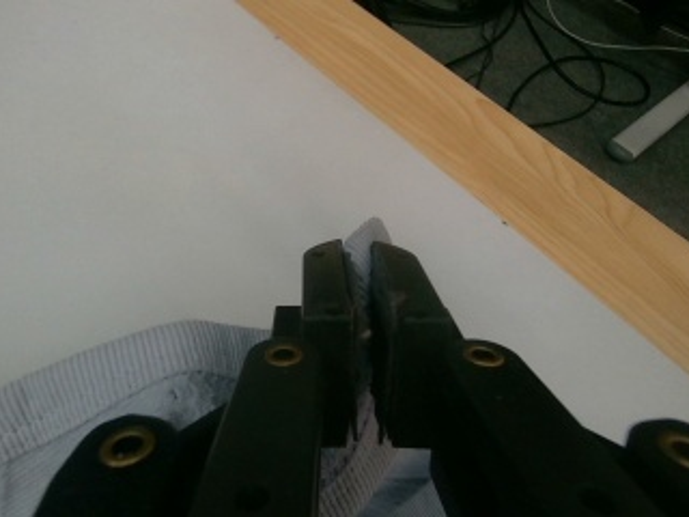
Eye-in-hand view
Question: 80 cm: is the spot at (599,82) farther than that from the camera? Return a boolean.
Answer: True

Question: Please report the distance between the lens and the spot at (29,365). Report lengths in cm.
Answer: The z-distance from the camera to the spot at (29,365) is 19.4 cm.

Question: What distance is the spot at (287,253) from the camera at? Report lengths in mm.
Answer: From the viewpoint of this photo, the spot at (287,253) is 239 mm away.

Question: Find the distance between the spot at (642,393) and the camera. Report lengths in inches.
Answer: Measured from the camera, the spot at (642,393) is 8.9 in away.

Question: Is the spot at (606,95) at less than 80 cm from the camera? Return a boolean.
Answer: False

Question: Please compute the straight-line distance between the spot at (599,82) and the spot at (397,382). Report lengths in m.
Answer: The vector from the spot at (599,82) to the spot at (397,382) has a length of 1.616 m.

